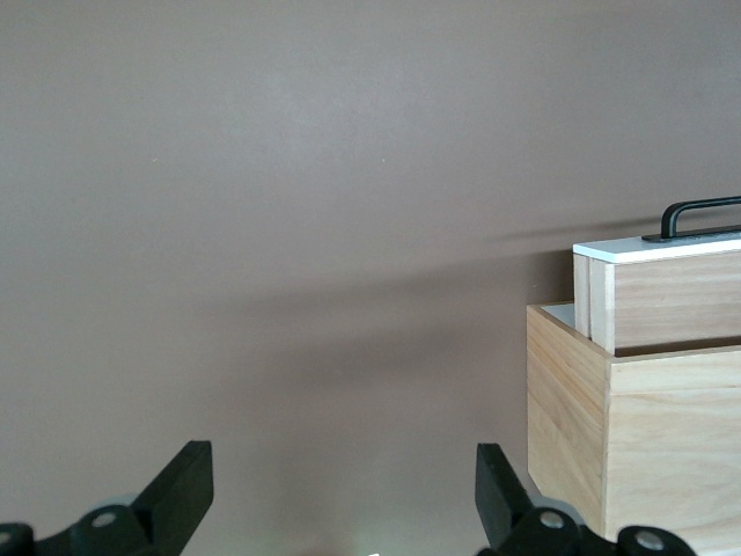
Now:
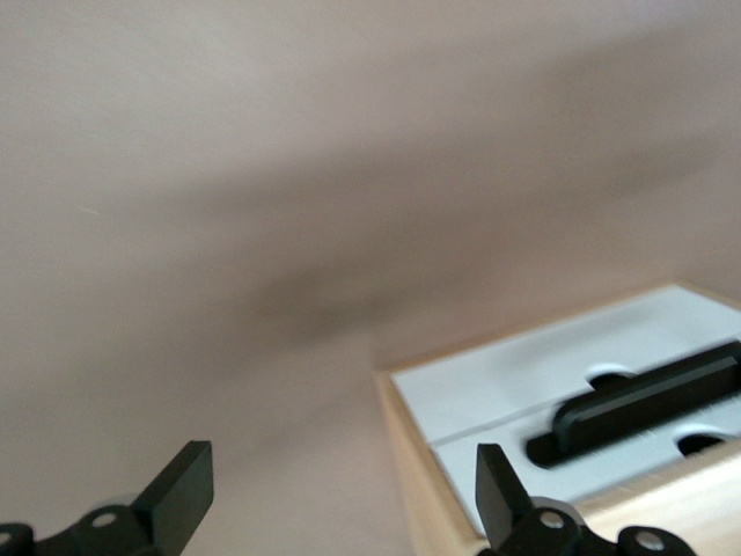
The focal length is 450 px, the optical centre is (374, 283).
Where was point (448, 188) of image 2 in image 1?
[600, 178]
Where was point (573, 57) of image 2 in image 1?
[701, 101]
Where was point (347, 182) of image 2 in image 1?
[535, 163]
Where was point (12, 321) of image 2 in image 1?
[321, 216]
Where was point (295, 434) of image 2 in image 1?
[462, 340]
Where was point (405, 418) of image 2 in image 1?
[555, 322]
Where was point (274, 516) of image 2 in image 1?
[432, 404]
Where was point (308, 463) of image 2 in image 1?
[465, 366]
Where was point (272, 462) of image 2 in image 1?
[442, 358]
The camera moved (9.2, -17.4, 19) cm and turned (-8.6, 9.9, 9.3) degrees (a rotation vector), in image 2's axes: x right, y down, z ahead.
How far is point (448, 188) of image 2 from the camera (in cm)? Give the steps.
Match in image 1: (600, 178)
Lens distortion: small
Corrected for the turn = (600, 178) rotated by (8.6, -9.9, -9.3) degrees = (494, 84)
Parallax in y = 84 - 188 = -104 px
Pixels from centre = 84 - 283 = -199 px
Depth = (focal length × move down - pixels from centre × move ahead) / parallax = (450 × (-17.4) - (-199) × 19) / (-104) = (-7830 - (-3781)) / (-104) = -4049 / (-104) = 38.9 cm
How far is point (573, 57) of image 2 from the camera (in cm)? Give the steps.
Match in image 1: (701, 101)
Lens distortion: small
Corrected for the turn = (701, 101) rotated by (8.6, -9.9, -9.3) degrees = (578, -5)
Parallax in y = -5 - 57 = -62 px
Pixels from centre = -5 - 283 = -288 px
Depth = (focal length × move down - pixels from centre × move ahead) / parallax = (450 × (-17.4) - (-288) × 19) / (-62) = (-7830 - (-5472)) / (-62) = -2358 / (-62) = 38.0 cm
